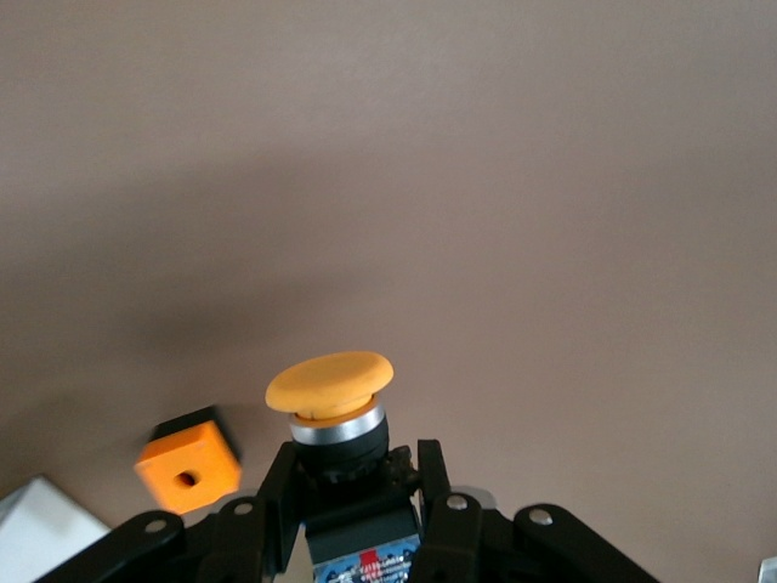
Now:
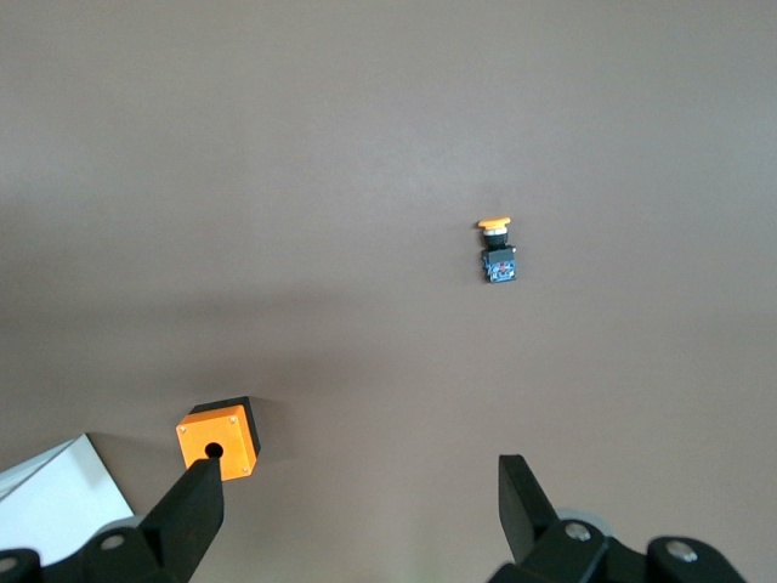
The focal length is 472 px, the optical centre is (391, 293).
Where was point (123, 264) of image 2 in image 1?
[18, 284]
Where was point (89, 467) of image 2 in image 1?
[51, 511]
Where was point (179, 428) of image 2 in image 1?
[140, 463]
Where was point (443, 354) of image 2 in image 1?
[431, 324]
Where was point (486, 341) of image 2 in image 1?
[478, 303]
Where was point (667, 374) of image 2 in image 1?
[681, 306]
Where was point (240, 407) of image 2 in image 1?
[208, 423]
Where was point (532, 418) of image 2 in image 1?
[536, 374]
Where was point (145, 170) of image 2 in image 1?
[6, 160]
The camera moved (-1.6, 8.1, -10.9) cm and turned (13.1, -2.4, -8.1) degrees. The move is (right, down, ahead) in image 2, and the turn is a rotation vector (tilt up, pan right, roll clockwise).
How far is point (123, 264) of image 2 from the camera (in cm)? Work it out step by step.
Match in image 1: (18, 284)
Lens distortion: small
Without the rotation = (18, 284) rotated by (-13.1, 2.4, 8.1) degrees = (43, 341)
Disparity in x = 43 - 123 = -80 px
Pixels from centre = 43 - 391 = -348 px
Depth = (focal length * move right - pixels from centre * move ahead) / disparity = (472 * (-1.6) - (-348) * (-10.9)) / (-80) = (-755.2 - 3793.2) / (-80) = -4548.4 / (-80) = 56.9 cm
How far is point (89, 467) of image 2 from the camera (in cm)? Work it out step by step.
Match in image 1: (51, 511)
Lens distortion: small
Without the rotation = (51, 511) rotated by (-13.1, 2.4, 8.1) degrees = (1, 592)
Disparity in y = 592 - 467 = 125 px
Pixels from centre = 592 - 293 = 299 px
Depth = (focal length * move down - pixels from centre * move ahead) / disparity = (472 * 8.1 - 299 * (-10.9)) / 125 = (3823.2 - (-3259.1)) / 125 = 7082.3 / 125 = 56.7 cm
